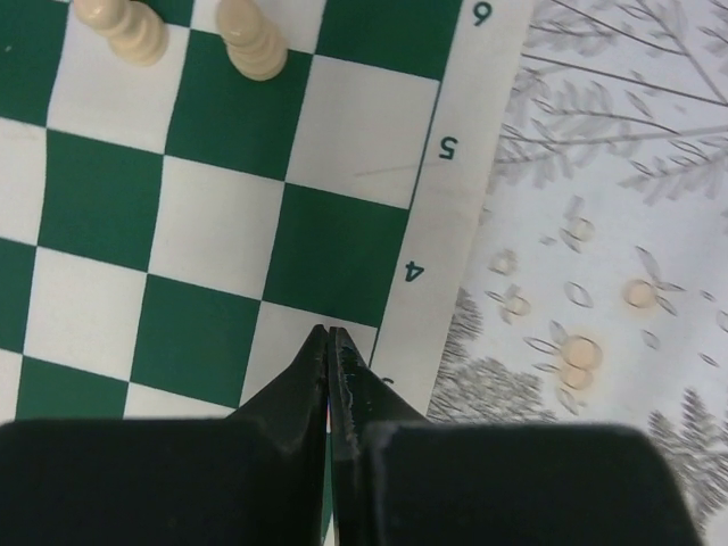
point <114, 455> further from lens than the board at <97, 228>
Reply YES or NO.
NO.
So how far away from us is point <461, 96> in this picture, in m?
0.14 m or so.
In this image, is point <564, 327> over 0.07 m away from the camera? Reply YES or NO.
YES.
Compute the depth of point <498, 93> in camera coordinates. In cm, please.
That's 14 cm.
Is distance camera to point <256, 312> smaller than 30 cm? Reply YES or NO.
YES.
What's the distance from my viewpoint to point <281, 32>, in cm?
Close to 14 cm.
